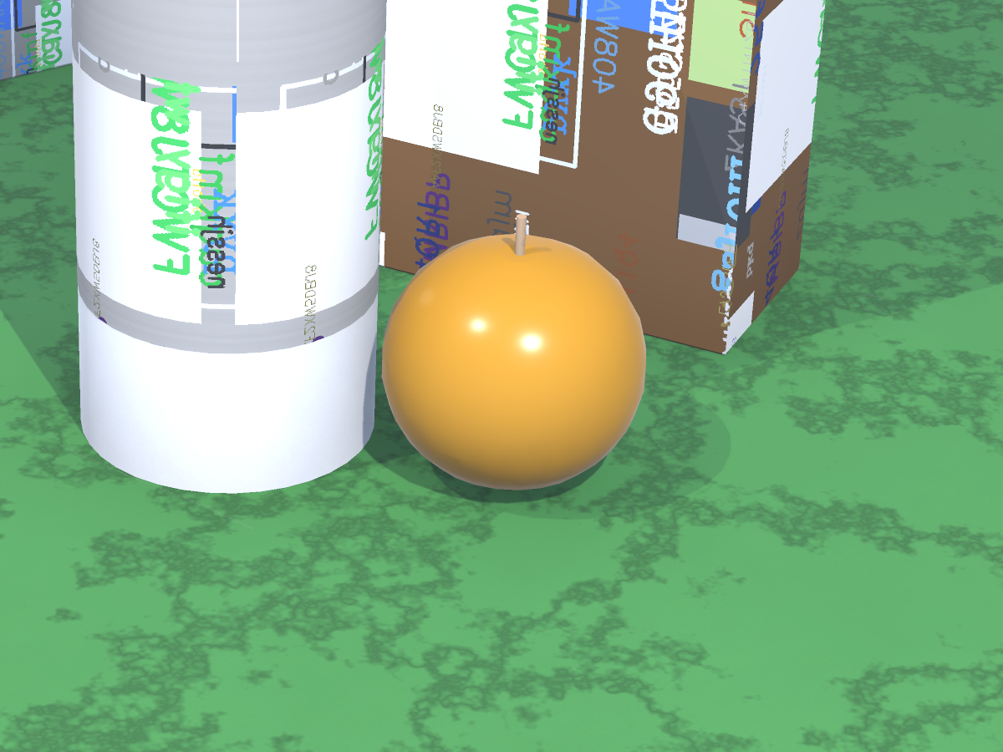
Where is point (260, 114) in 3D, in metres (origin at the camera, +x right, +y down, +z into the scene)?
(-0.057, -0.061, 0.777)

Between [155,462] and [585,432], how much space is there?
0.356ft

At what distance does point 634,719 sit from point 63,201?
0.294 m

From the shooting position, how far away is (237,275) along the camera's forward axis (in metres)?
0.797

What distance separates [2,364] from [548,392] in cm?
16.4

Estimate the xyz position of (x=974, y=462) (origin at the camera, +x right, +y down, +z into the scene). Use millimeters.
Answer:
(122, 22, 857)

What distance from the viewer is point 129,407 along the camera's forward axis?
82.4 centimetres

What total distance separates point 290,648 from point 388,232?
0.627ft

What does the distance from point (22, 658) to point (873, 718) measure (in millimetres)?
195

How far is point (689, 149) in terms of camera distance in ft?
2.874

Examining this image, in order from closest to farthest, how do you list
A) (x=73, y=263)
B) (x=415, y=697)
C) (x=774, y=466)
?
(x=415, y=697), (x=774, y=466), (x=73, y=263)

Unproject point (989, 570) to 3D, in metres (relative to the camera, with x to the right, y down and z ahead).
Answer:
(0.119, 0.048, 0.812)

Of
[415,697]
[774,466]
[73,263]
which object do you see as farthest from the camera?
[73,263]

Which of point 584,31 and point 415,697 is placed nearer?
point 415,697

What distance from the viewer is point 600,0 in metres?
0.867

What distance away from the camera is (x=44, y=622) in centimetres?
77.4

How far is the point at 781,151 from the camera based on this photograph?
2.956 ft

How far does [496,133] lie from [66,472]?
0.155 meters

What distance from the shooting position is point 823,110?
3.413ft

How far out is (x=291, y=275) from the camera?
802 millimetres

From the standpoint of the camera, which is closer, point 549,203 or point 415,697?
point 415,697

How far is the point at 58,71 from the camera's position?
1041 millimetres
